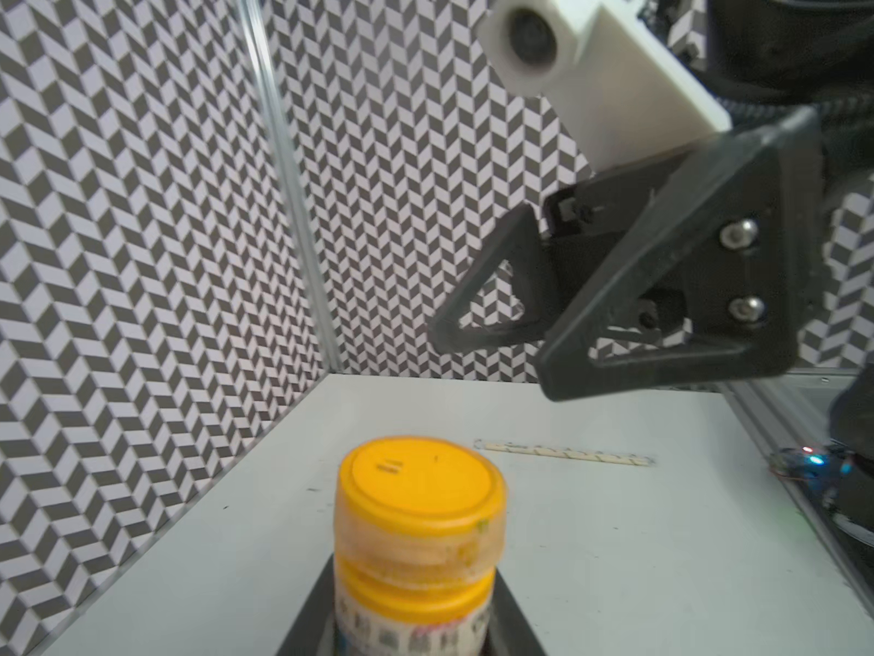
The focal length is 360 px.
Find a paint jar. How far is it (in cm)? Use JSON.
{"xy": [421, 495], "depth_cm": 6.6}
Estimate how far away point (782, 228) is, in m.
0.10
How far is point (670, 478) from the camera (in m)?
0.42
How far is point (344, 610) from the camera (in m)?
0.07
